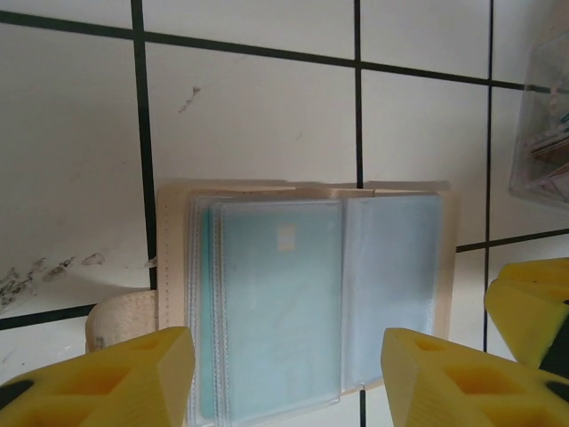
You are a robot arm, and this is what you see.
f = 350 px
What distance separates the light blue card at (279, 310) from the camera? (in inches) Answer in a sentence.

I'd estimate 6.1in.

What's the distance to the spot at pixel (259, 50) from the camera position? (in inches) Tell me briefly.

Roughly 5.8in from the viewpoint.

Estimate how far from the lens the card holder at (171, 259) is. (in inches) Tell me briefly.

Maybe 5.3in.

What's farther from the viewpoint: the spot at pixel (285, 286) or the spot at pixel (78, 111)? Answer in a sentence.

The spot at pixel (285, 286) is further away.

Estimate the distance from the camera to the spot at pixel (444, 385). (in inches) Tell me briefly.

2.5in, roughly.

